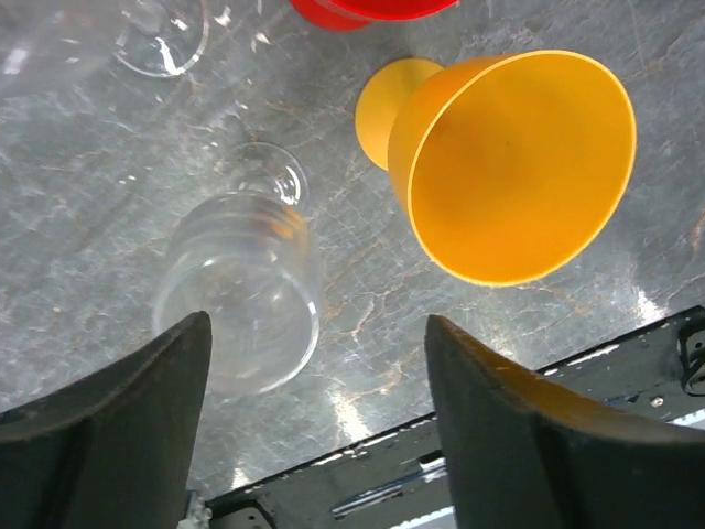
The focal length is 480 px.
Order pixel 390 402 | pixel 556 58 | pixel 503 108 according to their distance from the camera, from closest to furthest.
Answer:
1. pixel 556 58
2. pixel 503 108
3. pixel 390 402

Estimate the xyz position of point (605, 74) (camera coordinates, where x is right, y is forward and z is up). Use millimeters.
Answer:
(83, 161, 63)

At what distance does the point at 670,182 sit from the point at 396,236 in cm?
20.9

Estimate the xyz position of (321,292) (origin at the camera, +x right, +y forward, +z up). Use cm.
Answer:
(-2.5, 36.5, -2.2)

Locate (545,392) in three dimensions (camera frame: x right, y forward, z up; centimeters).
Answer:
(3.5, 8.8, -2.3)

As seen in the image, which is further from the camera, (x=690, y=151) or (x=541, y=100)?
(x=690, y=151)

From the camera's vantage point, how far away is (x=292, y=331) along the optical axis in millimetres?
175

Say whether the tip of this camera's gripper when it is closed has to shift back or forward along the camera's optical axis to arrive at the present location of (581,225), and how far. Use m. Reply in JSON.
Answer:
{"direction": "forward", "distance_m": 0.039}

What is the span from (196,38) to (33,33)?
95 millimetres

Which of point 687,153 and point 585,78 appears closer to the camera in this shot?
point 585,78

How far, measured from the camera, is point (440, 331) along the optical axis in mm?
129

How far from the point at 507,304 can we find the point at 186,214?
258 mm

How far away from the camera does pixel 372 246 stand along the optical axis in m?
0.355

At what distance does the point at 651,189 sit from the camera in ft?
1.199

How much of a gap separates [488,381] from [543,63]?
0.125 m

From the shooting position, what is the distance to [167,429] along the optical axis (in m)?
0.101

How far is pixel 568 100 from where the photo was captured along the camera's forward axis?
7.29 inches

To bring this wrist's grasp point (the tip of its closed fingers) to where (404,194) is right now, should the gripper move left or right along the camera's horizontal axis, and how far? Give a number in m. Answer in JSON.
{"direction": "right", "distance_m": 0.029}

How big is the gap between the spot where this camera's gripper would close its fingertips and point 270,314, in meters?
0.030

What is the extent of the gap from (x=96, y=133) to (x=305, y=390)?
25.1 cm

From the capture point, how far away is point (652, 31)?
0.318m

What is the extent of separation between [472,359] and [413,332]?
0.289 meters

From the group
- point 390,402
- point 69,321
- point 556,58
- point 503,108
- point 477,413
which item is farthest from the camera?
point 390,402

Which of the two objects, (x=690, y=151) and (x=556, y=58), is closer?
(x=556, y=58)

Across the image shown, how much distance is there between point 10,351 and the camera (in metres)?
0.351

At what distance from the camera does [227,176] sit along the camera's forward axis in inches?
12.58

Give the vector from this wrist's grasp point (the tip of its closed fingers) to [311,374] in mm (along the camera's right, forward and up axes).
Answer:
(-25, 246, -72)
